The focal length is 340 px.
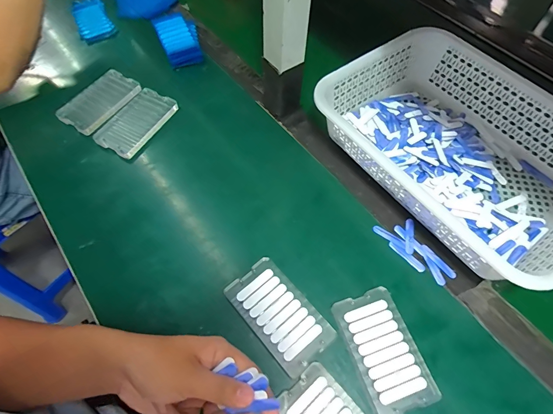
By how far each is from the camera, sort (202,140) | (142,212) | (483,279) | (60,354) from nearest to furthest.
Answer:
(60,354) → (483,279) → (142,212) → (202,140)

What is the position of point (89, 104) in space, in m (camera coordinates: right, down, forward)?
(-0.292, -0.161, 0.525)

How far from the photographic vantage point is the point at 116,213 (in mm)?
458

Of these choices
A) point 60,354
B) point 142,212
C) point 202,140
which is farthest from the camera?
point 202,140

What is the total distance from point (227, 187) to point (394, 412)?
323mm

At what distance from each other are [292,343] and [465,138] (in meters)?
0.393

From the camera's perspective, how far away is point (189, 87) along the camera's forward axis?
576mm

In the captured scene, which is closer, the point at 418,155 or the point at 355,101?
the point at 418,155

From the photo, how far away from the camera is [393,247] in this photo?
1.394ft

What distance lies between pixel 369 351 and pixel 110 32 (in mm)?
681

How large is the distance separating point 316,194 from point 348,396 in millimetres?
245

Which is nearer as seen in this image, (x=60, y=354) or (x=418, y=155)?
(x=60, y=354)

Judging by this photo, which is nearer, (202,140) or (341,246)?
(341,246)

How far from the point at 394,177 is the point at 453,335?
201 mm

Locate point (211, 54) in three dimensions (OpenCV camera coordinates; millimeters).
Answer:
(-119, -278, 613)

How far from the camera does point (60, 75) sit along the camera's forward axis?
591 mm

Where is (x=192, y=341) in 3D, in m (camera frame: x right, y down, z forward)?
(-0.077, 0.124, 0.308)

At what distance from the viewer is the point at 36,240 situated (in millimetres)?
1133

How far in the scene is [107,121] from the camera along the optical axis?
0.511 meters

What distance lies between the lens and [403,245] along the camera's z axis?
1.395ft

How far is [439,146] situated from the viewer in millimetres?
481

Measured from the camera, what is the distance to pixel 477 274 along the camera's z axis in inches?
15.85

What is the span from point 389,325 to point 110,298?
1.041ft
